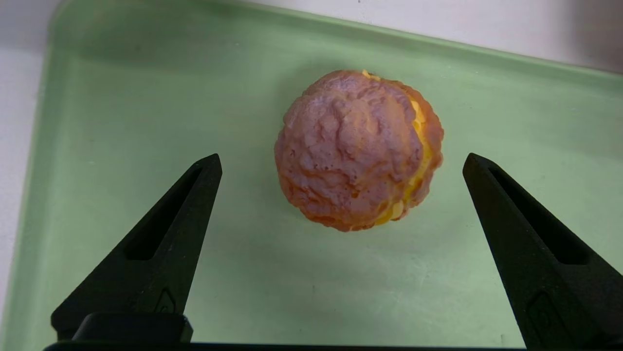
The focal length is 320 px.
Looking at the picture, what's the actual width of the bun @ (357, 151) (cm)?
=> Something like 7.0cm.
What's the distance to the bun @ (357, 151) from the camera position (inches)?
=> Depth: 4.6in.
